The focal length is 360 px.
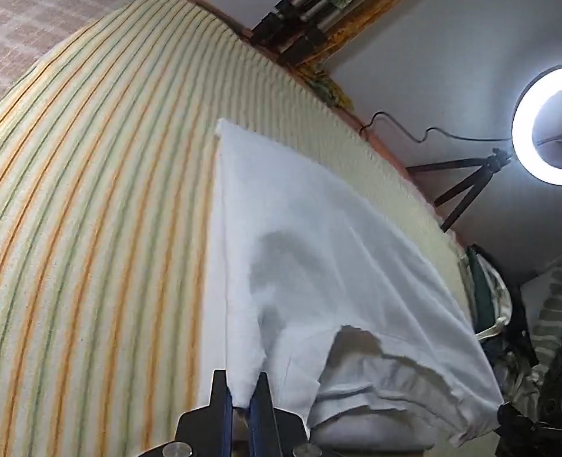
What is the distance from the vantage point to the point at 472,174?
63.5cm

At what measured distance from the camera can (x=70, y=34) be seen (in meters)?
0.199

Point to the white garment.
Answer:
(323, 242)

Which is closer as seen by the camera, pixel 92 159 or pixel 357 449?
pixel 92 159

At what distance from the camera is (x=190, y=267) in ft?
0.566

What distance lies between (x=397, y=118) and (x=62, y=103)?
54.0 cm

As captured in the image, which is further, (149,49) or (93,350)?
(149,49)

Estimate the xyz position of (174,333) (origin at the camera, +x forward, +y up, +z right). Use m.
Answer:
(0.147, -0.045, -0.046)

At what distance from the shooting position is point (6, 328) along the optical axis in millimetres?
97

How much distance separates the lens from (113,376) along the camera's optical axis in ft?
0.387

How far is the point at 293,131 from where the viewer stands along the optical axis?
1.114 ft

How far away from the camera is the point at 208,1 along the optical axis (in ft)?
1.378

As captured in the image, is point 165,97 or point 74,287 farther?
point 165,97

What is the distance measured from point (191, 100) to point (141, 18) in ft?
0.375

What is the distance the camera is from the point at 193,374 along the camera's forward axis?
0.143 meters

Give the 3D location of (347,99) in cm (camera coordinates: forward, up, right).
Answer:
(54.6, 20.8, 11.0)

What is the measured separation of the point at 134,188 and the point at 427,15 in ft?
1.639

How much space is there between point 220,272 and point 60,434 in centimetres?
10.7
